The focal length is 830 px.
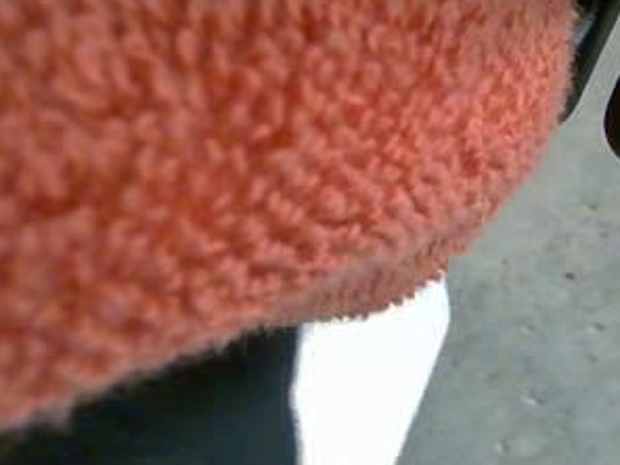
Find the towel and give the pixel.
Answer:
(124, 72)

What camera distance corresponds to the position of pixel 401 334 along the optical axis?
38.3 cm

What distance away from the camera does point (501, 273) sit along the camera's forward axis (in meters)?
0.489

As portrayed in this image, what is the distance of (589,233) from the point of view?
0.467 m

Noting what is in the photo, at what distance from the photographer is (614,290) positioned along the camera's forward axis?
1.546 feet

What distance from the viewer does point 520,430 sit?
0.512m

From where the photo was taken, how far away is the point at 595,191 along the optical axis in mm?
459

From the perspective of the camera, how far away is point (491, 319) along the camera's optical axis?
499 millimetres

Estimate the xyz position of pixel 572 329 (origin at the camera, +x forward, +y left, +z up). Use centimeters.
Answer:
(48.5, -15.7, -5.8)

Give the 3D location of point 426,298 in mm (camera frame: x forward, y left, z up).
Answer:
(443, -63, -35)

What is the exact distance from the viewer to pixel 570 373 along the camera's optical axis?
49.3 centimetres
